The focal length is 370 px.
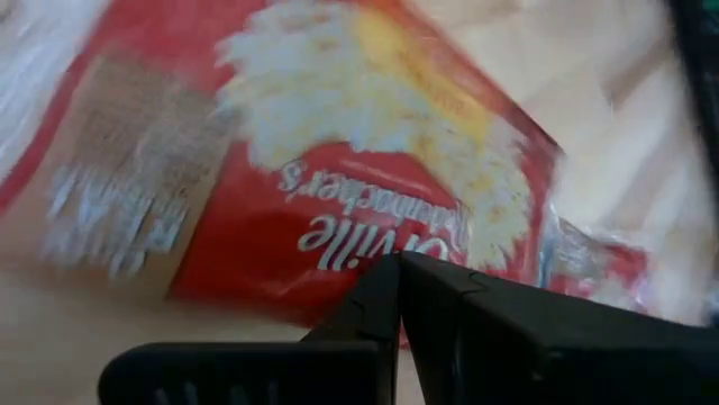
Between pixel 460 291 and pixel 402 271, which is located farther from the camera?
pixel 402 271

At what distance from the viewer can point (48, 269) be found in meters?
0.080

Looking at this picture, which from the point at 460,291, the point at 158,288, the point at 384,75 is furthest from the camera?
the point at 384,75

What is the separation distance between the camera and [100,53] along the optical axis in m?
0.084

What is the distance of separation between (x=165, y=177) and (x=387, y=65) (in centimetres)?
7.6

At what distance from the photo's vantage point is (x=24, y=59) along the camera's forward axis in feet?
0.256

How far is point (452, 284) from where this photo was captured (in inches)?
2.79

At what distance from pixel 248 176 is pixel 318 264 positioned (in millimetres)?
32

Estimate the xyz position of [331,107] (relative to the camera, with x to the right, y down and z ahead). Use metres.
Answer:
(-0.009, -0.030, 0.109)

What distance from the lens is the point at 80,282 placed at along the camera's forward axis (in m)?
0.083

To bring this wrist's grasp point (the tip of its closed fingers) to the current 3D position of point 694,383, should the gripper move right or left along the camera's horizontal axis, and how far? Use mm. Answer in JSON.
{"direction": "right", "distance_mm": 22}

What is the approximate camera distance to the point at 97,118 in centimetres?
8.3

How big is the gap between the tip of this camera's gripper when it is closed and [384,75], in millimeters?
63

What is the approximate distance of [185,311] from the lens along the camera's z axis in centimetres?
9.5

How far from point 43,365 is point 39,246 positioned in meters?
0.026

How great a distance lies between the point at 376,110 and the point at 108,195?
0.252ft

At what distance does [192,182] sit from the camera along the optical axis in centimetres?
9.2

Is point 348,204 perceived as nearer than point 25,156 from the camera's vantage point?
No

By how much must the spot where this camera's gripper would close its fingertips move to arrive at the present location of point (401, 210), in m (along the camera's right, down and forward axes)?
(0.003, -0.018, 0.008)

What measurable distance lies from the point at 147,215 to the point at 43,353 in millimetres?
36

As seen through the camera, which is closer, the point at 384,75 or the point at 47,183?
the point at 47,183

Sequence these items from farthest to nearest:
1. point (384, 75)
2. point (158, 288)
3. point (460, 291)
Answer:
point (384, 75) > point (158, 288) > point (460, 291)

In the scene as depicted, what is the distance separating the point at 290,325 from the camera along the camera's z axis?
0.109 meters

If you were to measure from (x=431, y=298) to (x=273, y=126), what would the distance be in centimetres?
6.2

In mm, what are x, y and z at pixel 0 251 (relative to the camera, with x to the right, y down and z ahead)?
(-76, 9, 76)

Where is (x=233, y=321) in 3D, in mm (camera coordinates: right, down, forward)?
(-36, 32, 102)
